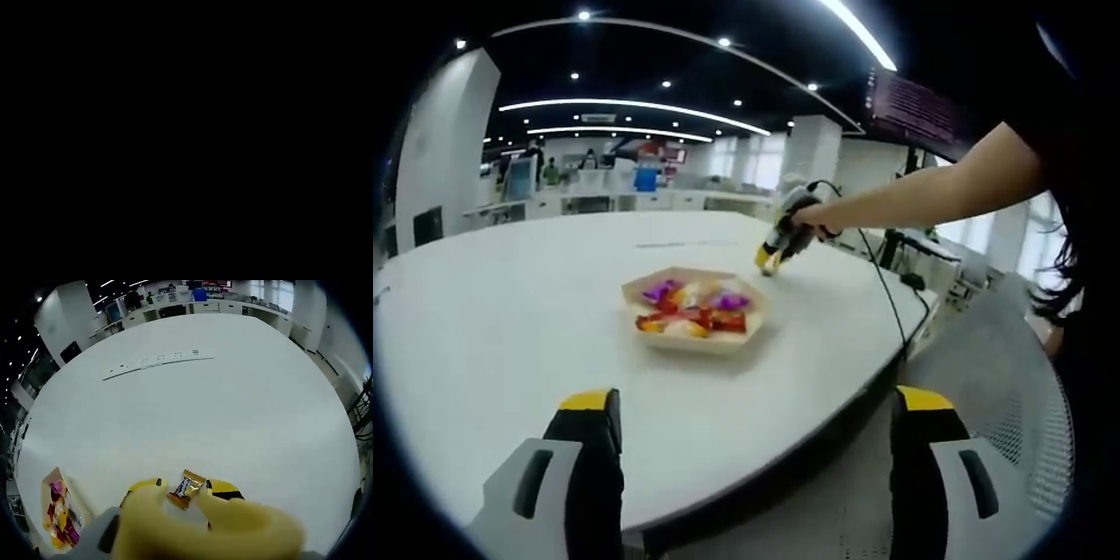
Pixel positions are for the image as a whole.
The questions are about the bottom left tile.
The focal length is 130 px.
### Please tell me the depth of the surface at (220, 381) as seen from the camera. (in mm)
209

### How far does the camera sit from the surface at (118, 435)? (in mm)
177

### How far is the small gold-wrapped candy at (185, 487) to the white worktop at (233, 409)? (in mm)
127

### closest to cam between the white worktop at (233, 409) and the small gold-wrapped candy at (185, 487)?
small gold-wrapped candy

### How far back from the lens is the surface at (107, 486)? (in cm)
13.4

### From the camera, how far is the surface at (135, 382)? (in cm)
24.1

